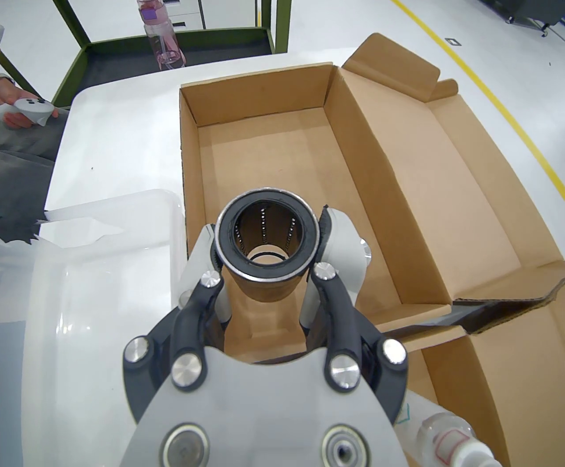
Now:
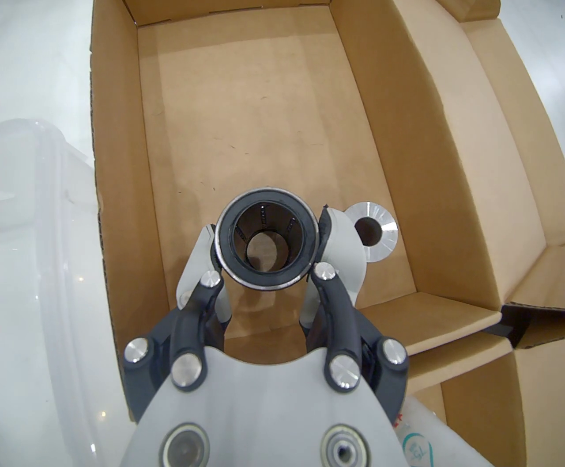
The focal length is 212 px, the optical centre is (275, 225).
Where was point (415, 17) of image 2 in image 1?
[376, 116]
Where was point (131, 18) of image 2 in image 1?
[194, 121]
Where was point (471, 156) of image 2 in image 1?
[418, 202]
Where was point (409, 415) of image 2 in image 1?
hidden
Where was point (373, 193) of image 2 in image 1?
[361, 231]
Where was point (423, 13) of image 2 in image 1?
[384, 111]
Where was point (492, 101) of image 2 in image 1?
[452, 158]
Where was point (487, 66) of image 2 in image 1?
[449, 133]
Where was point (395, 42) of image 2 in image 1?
[363, 134]
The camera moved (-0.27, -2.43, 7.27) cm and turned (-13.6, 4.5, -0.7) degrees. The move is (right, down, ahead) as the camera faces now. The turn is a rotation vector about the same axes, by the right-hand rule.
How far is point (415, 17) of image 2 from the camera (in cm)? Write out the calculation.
Match in image 1: (376, 116)
Lens distortion: too large to triangulate
Estimated depth ~ 14.7 cm
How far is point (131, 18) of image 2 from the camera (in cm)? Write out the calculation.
Match in image 1: (194, 121)
Lens distortion: too large to triangulate
Estimated depth ~ 18.4 cm
